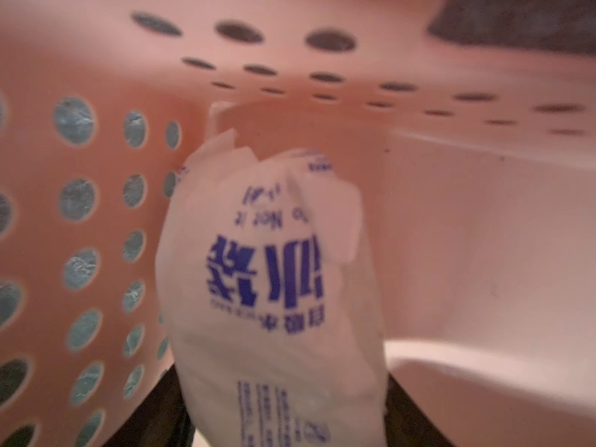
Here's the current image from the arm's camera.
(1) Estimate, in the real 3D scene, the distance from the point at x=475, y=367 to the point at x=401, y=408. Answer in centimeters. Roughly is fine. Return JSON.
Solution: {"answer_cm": 6}
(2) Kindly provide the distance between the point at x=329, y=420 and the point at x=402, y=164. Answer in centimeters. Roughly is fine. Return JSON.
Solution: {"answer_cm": 7}
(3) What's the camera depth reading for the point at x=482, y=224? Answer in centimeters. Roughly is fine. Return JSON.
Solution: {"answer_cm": 9}
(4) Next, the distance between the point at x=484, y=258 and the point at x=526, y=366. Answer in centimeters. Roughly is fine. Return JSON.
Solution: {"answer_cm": 4}
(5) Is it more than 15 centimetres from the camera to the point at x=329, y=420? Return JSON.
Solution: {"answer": false}
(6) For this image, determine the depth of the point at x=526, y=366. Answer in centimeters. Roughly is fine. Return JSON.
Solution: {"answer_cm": 10}
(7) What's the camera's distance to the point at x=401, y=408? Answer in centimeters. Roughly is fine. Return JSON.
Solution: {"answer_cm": 7}
